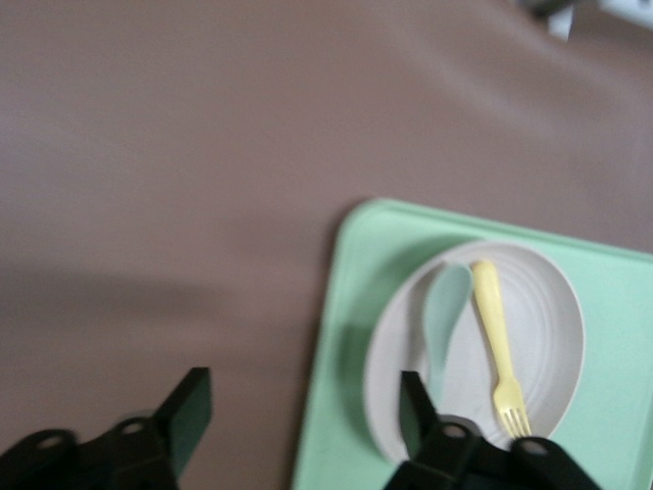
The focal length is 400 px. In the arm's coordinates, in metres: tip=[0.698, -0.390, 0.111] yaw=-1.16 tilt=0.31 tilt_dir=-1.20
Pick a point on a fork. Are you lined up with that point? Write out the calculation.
Fork: pixel (508, 398)
Spot straight below the gripper: (266, 326)
Offset right in the picture ≈ 0.192 m
Offset up in the picture ≈ -0.078 m
Picture right, in the arm's axes = (cos(yaw), sin(yaw)) = (cos(-1.16), sin(-1.16)) = (0.399, -0.917)
Picture up, in the arm's axes = (-sin(yaw), cos(yaw)) = (0.917, 0.399)
Move = offset right · picture right + offset up · picture up = 0.192 · (0.399, -0.917) + (-0.078) · (0.917, 0.399) = (0.005, -0.207) m
Goal = tip + move = (0.698, -0.390) + (0.005, -0.207) = (0.703, -0.597) m
Distance to move = √(0.005² + (-0.207)²) = 0.207 m
Lined up (within 0.02 m)? 0.207 ≥ 0.02, so no
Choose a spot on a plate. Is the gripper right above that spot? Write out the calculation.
Plate: pixel (541, 301)
Spot straight below the gripper: (266, 326)
Offset right in the picture ≈ 0.226 m
Offset up in the picture ≈ -0.001 m
Picture right, in the arm's axes = (cos(yaw), sin(yaw)) = (cos(-1.16), sin(-1.16)) = (0.399, -0.917)
Picture up, in the arm's axes = (-sin(yaw), cos(yaw)) = (0.917, 0.399)
Move = offset right · picture right + offset up · picture up = 0.226 · (0.399, -0.917) + (-0.001) · (0.917, 0.399) = (0.089, -0.208) m
Goal = tip + move = (0.698, -0.390) + (0.089, -0.208) = (0.787, -0.598) m
Distance to move = √(0.089² + (-0.208)²) = 0.226 m
Lined up (within 0.02 m)? 0.226 ≥ 0.02, so no
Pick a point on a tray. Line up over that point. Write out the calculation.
Tray: pixel (389, 237)
Spot straight below the gripper: (266, 326)
Offset right in the picture ≈ 0.091 m
Offset up in the picture ≈ 0.057 m
Picture right, in the arm's axes = (cos(yaw), sin(yaw)) = (cos(-1.16), sin(-1.16)) = (0.399, -0.917)
Picture up, in the arm's axes = (-sin(yaw), cos(yaw)) = (0.917, 0.399)
Move = offset right · picture right + offset up · picture up = 0.091 · (0.399, -0.917) + 0.057 · (0.917, 0.399) = (0.089, -0.061) m
Goal = tip + move = (0.698, -0.390) + (0.089, -0.061) = (0.787, -0.451) m
Distance to move = √(0.089² + (-0.061)²) = 0.108 m
Lined up before moving (within 0.02 m)? 0.108 ≥ 0.02, so no
